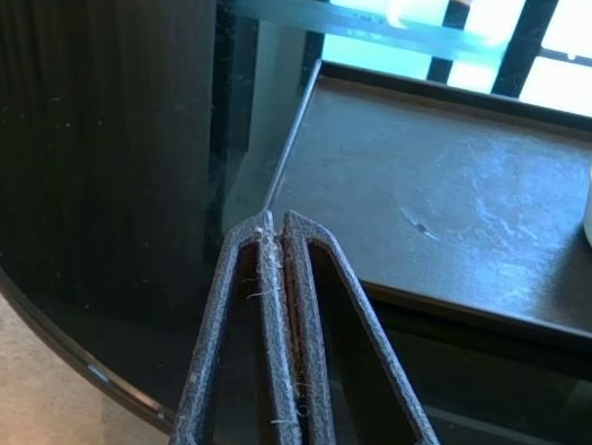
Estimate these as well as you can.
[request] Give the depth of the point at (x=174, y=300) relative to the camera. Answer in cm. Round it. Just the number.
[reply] 45
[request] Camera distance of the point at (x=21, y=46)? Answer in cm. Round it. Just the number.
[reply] 63
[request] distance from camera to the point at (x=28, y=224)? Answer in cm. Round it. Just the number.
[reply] 48
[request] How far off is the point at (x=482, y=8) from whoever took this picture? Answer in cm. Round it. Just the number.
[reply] 79
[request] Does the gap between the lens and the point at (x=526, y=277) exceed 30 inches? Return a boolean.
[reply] False
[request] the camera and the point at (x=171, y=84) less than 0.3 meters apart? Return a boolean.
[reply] False
